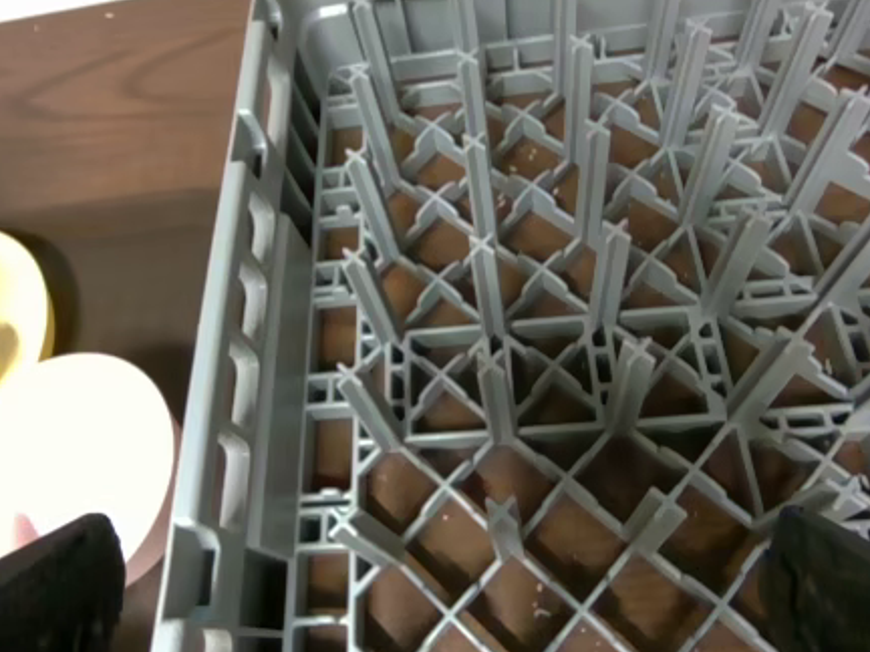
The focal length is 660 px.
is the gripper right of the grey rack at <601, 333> No
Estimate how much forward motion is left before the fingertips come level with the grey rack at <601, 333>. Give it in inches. 8.8 in forward.
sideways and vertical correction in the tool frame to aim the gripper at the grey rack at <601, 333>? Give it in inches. 3.3 in right and 2.6 in down.
